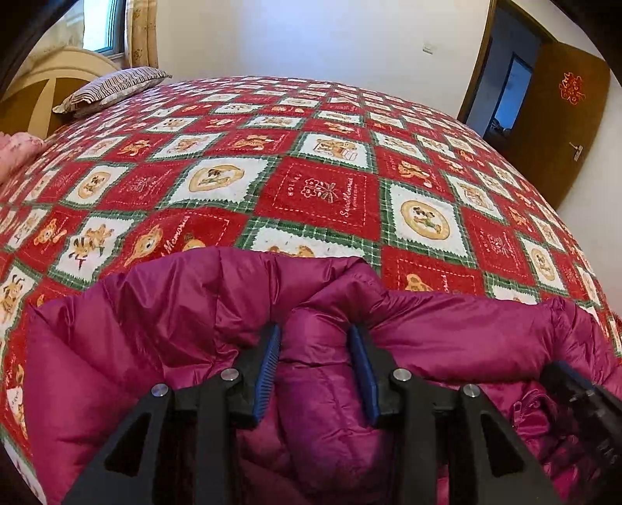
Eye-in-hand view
Question: For this photo, is pixel (437,92) or pixel (342,372) closer to the camera?
Answer: pixel (342,372)

Question: Find a magenta puffer jacket. Give the pixel, then the depth in mm.
Answer: (163,310), 89 mm

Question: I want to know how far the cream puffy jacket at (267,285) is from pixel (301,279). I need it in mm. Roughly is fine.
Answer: no cream puffy jacket in this image

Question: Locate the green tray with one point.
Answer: no green tray visible

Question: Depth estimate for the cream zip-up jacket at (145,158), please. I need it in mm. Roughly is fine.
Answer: not in view

